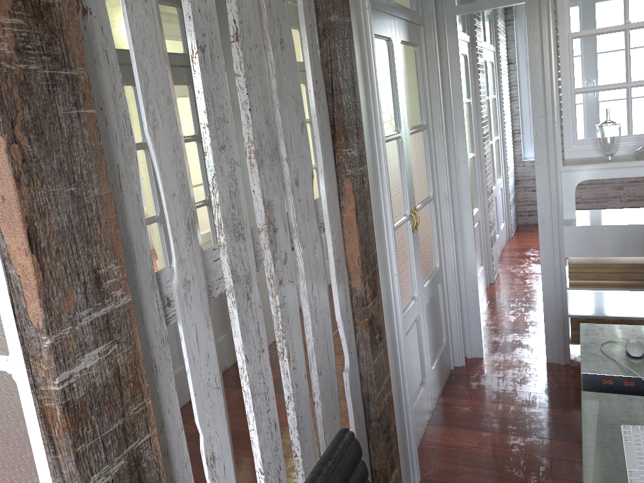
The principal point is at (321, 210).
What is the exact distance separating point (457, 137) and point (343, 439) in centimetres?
254

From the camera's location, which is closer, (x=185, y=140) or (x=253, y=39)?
(x=253, y=39)

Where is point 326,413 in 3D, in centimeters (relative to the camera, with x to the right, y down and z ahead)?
(2, 66, 181)

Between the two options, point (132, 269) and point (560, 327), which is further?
point (560, 327)

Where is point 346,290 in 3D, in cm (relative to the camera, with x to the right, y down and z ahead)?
(9, 29, 200)

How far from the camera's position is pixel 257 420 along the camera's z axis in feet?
4.70

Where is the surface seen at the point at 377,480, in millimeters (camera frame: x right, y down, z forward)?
(216, 1064, 2191)

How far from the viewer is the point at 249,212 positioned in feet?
13.3

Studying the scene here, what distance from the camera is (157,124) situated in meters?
1.14

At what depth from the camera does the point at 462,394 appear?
10.5 feet

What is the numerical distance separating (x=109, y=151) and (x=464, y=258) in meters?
2.83

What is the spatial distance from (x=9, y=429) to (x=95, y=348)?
0.74 metres

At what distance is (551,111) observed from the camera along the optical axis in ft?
10.2

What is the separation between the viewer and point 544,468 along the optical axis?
249cm

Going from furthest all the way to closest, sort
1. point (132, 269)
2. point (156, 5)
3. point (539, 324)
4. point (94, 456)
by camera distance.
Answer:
point (539, 324)
point (156, 5)
point (132, 269)
point (94, 456)

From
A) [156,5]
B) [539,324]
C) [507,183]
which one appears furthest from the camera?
[507,183]

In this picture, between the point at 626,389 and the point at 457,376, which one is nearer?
the point at 626,389

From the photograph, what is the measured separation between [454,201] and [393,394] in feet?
4.93

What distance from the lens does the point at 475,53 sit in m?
4.63

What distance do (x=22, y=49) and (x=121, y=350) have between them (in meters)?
0.51

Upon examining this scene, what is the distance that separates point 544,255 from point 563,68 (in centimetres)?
113

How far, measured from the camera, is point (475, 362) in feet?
11.6

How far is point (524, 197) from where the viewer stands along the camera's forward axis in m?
6.90
